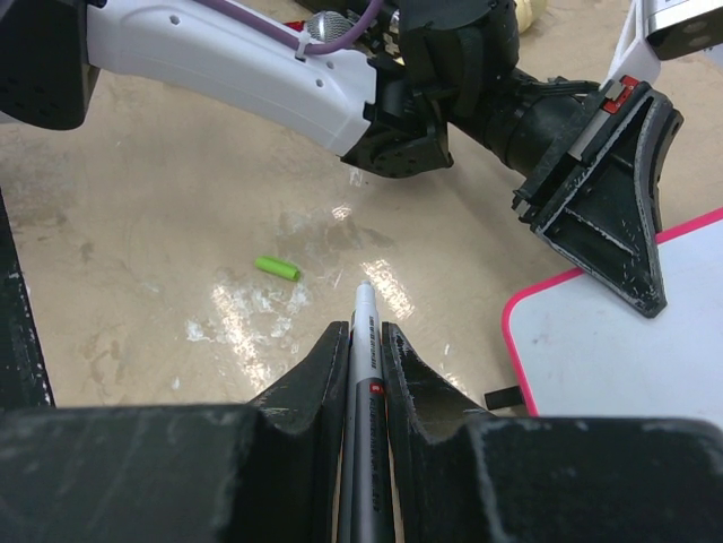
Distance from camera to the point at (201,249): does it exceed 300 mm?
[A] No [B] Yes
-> [B]
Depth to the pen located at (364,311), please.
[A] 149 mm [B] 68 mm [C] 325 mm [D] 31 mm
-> [A]
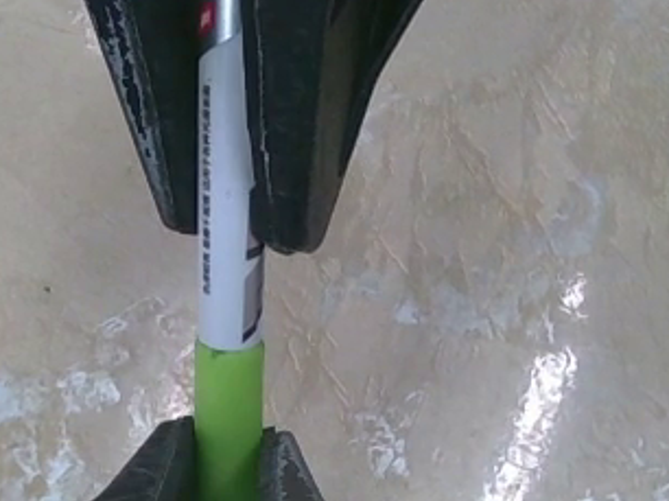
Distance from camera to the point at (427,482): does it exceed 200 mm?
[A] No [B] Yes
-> [B]
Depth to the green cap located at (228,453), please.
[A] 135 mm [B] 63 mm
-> [A]
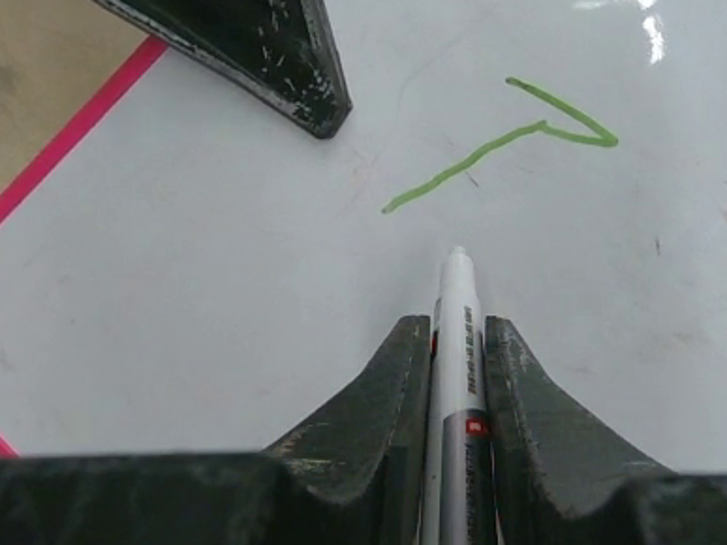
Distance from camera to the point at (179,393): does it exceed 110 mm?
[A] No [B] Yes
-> [B]
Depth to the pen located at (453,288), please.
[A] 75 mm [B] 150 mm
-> [B]
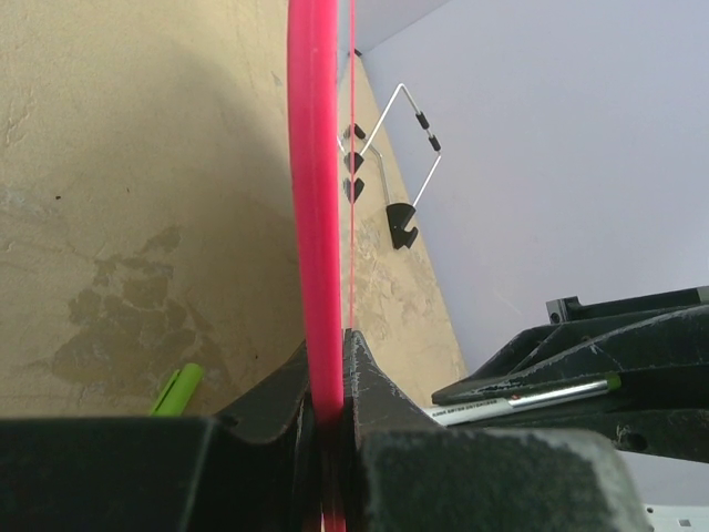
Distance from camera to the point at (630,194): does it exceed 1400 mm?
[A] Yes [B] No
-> [B]
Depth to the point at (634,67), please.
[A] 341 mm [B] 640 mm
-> [B]
